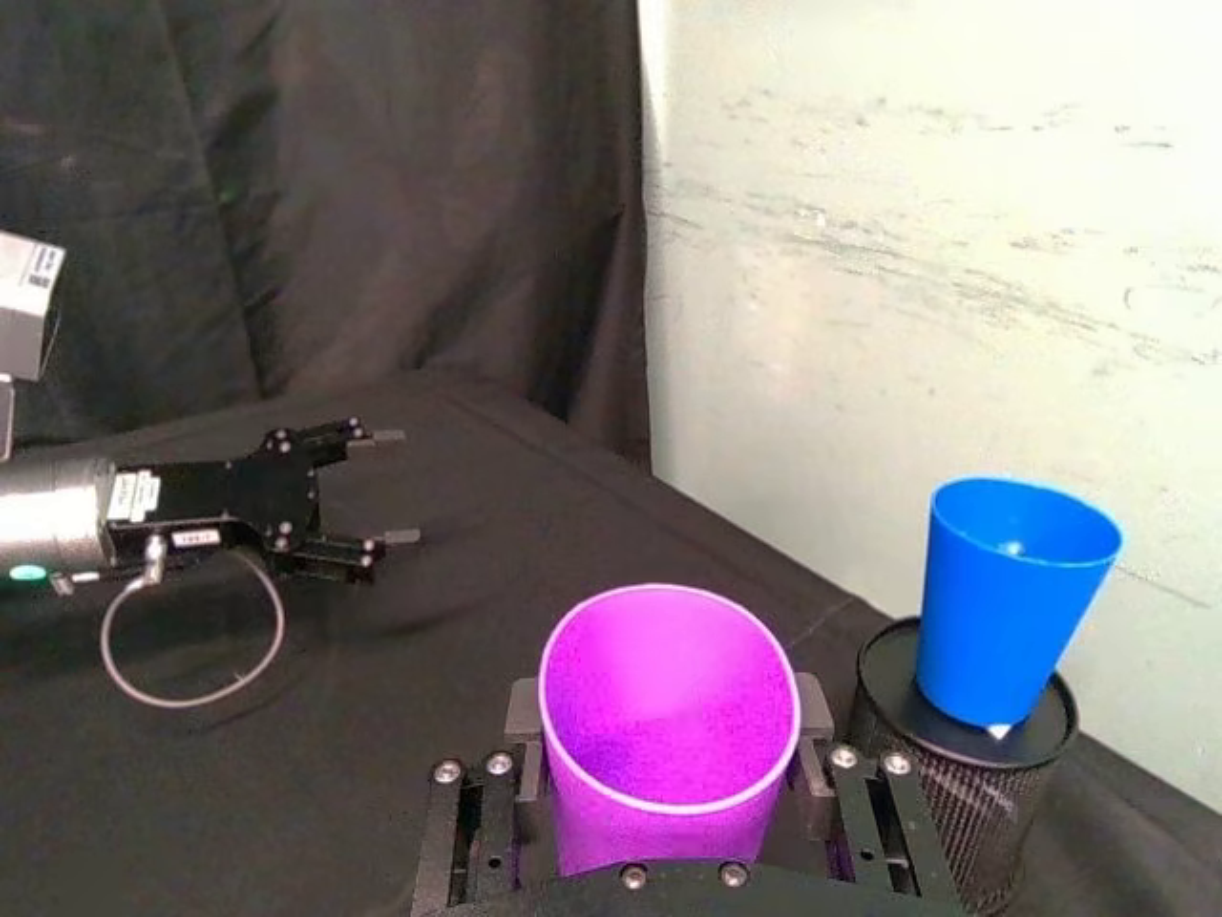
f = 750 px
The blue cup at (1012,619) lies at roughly 25.7 centimeters from the camera.
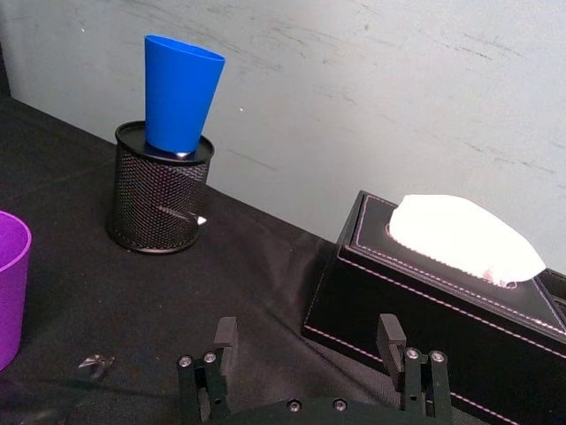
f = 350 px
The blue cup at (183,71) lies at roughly 25.3 centimeters from the camera.
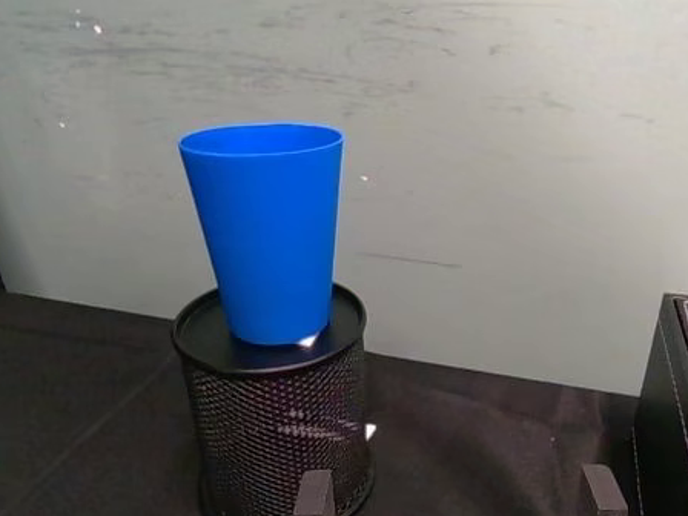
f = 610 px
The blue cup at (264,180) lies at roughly 21.0 centimeters from the camera.
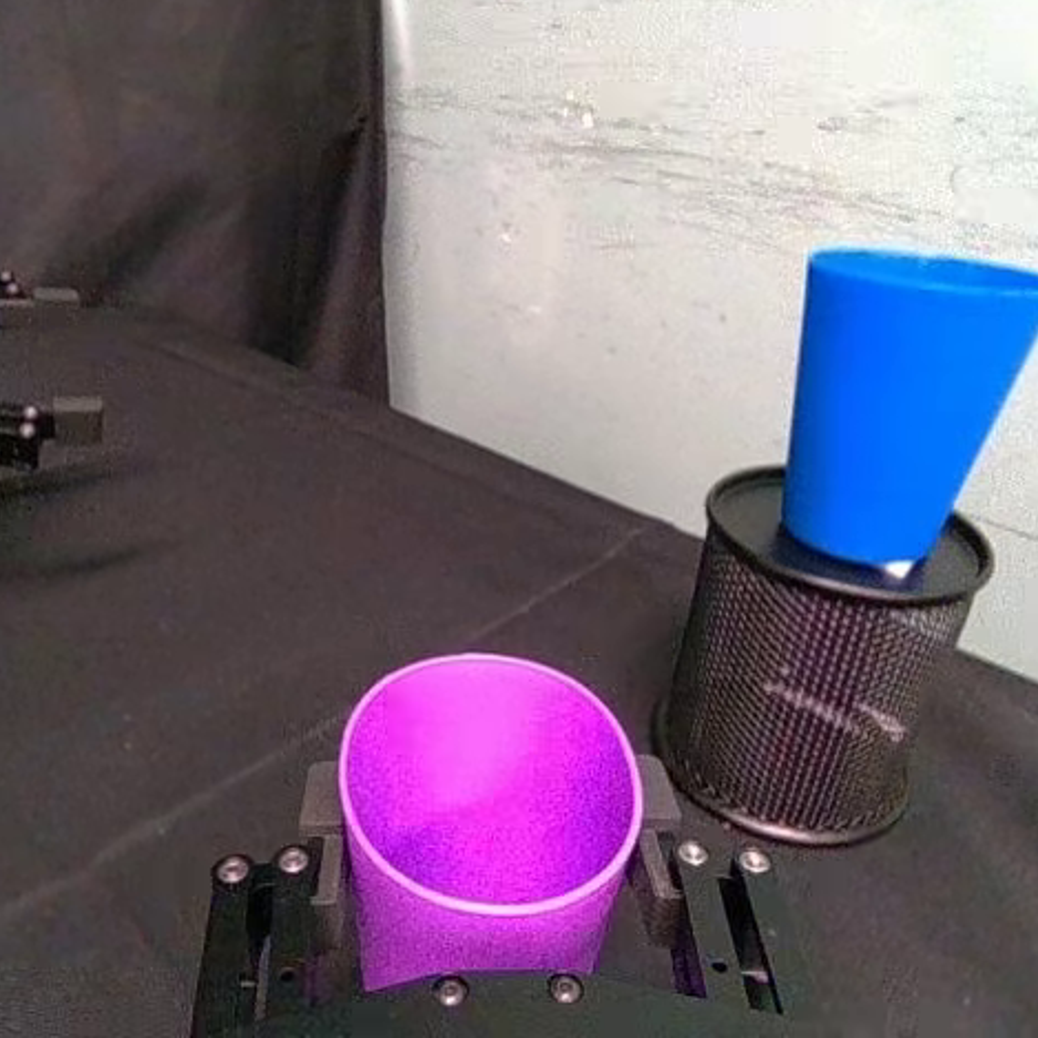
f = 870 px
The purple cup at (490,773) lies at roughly 17.3 centimeters from the camera.
